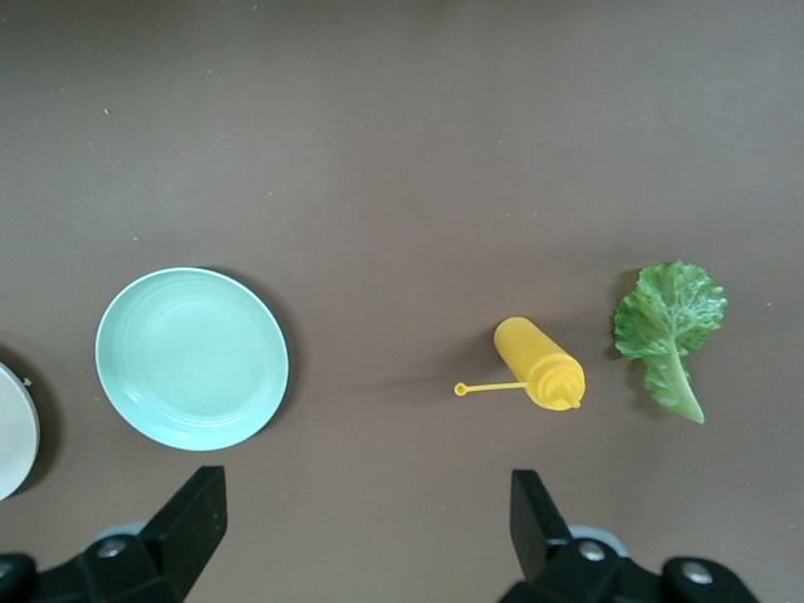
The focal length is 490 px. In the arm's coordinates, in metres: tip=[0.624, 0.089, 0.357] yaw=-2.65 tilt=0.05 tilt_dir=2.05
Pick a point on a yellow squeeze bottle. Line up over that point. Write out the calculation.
Yellow squeeze bottle: pixel (548, 373)
Going straight down, the gripper lands at: (391, 303)
Offset right in the image: about 0.126 m
Offset up in the image: about -0.034 m
Image right, in the arm's axes = (cos(yaw), sin(yaw)) = (cos(-2.65), sin(-2.65)) = (-0.882, -0.472)
Image up, in the arm's axes = (-sin(yaw), cos(yaw)) = (0.472, -0.882)
Move = offset right * image right + offset up * image up = 0.126 * (-0.882, -0.472) + (-0.034) * (0.472, -0.882) = (-0.127, -0.029) m
Goal = tip + move = (0.624, 0.089) + (-0.127, -0.029) = (0.497, 0.060) m
Distance to move = sqrt((-0.127)^2 + (-0.029)^2) = 0.130 m
Lined up before the move (within 0.02 m)? 0.130 >= 0.02, so no
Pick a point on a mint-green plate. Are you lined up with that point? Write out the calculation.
Mint-green plate: pixel (191, 351)
Going straight down, the gripper lands at: (391, 303)
Offset right in the image: about -0.215 m
Offset up in the image: about -0.048 m
Image right, in the arm's axes = (cos(yaw), sin(yaw)) = (cos(-2.65), sin(-2.65)) = (-0.882, -0.472)
Image up, in the arm's axes = (-sin(yaw), cos(yaw)) = (0.472, -0.882)
Move = offset right * image right + offset up * image up = -0.215 * (-0.882, -0.472) + (-0.048) * (0.472, -0.882) = (0.167, 0.144) m
Goal = tip + move = (0.624, 0.089) + (0.167, 0.144) = (0.791, 0.233) m
Distance to move = sqrt(0.167^2 + 0.144^2) = 0.221 m
Lined up (within 0.02 m)? 0.221 >= 0.02, so no
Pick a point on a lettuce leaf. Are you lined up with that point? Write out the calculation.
Lettuce leaf: pixel (666, 319)
Going straight down, the gripper lands at: (391, 303)
Offset right in the image: about 0.287 m
Offset up in the image: about -0.017 m
Image right, in the arm's axes = (cos(yaw), sin(yaw)) = (cos(-2.65), sin(-2.65)) = (-0.882, -0.472)
Image up, in the arm's axes = (-sin(yaw), cos(yaw)) = (0.472, -0.882)
Move = offset right * image right + offset up * image up = 0.287 * (-0.882, -0.472) + (-0.017) * (0.472, -0.882) = (-0.261, -0.120) m
Goal = tip + move = (0.624, 0.089) + (-0.261, -0.120) = (0.363, -0.031) m
Distance to move = sqrt((-0.261)^2 + (-0.120)^2) = 0.287 m
Lined up (within 0.02 m)? 0.287 >= 0.02, so no
